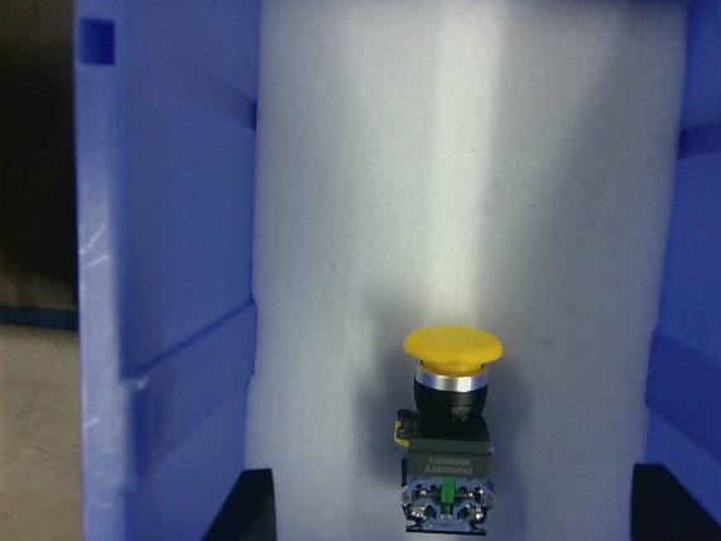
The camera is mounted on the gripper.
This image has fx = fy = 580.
The forward distance from the fingertips along the tool axis to the yellow mushroom-capped push-button at column 447, row 350 is 68 mm.
Per the wrist feed, pointing the jaws at the yellow mushroom-capped push-button at column 447, row 350 needs a move up.
